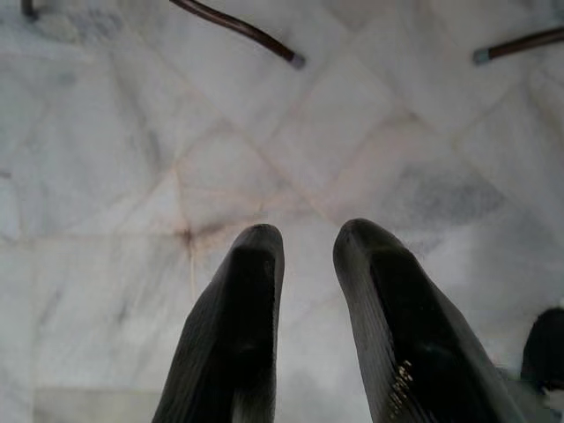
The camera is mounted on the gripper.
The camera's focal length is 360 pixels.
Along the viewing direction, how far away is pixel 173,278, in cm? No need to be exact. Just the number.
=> 74
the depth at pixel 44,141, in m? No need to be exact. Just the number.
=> 0.85
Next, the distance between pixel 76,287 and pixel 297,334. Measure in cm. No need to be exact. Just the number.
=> 50
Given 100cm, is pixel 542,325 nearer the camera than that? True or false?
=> true
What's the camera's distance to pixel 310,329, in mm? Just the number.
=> 689
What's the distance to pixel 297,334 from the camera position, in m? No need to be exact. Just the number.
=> 0.69
